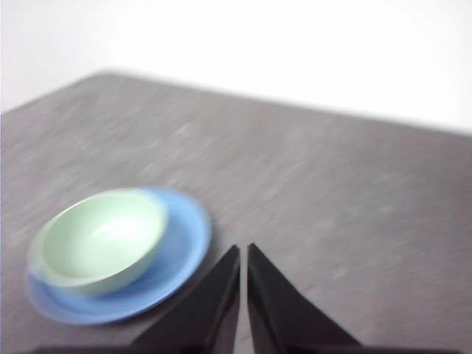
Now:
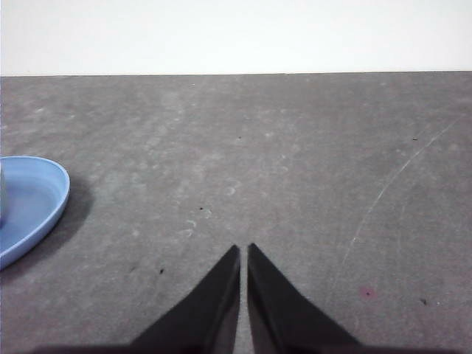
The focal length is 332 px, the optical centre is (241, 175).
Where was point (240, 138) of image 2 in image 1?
[356, 205]
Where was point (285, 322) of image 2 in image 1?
on the gripper
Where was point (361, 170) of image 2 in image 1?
out of view
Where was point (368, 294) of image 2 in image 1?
out of view
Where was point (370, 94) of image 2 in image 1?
out of view
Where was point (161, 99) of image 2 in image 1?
[285, 137]
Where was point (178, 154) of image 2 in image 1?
[295, 211]
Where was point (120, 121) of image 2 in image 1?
[247, 157]
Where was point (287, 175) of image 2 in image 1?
[399, 268]
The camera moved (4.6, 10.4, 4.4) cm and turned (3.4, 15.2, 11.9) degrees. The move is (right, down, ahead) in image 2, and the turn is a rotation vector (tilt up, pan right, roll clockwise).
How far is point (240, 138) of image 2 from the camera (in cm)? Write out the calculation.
Match in image 1: (356, 205)
Lens distortion: small
Without the rotation = (356, 205) rotated by (-3.4, -15.2, -11.9) degrees = (270, 208)
Disparity in y = 208 - 138 = 70 px
Pixels from centre = 208 - 175 = 33 px
Depth = (focal length * move down - pixels from centre * move ahead) / disparity = (332 * 10.4 - 33 * 4.4) / 70 = (3452.8 - 145.2) / 70 = 3307.6 / 70 = 47.3 cm
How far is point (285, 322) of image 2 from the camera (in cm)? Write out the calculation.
Match in image 1: it moves with the camera, so can't triangulate
Depth ~ 7.3 cm
